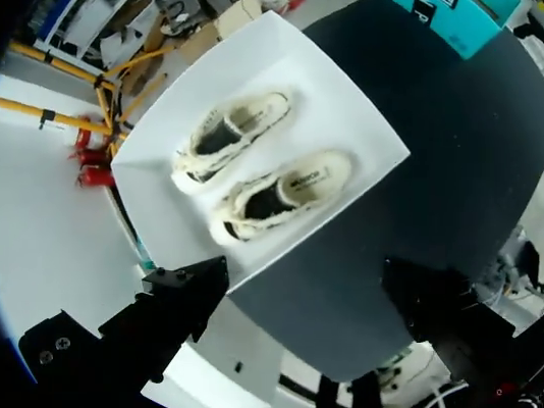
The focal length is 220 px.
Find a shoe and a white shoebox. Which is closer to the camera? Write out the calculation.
Shoe: pixel (261, 204), depth ≈ 31.7 cm
White shoebox: pixel (268, 56), depth ≈ 34.9 cm
Depths: 31.7 < 34.9
Closer to the camera: shoe
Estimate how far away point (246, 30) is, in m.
0.253
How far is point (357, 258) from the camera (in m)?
0.372
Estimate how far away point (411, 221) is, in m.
0.364
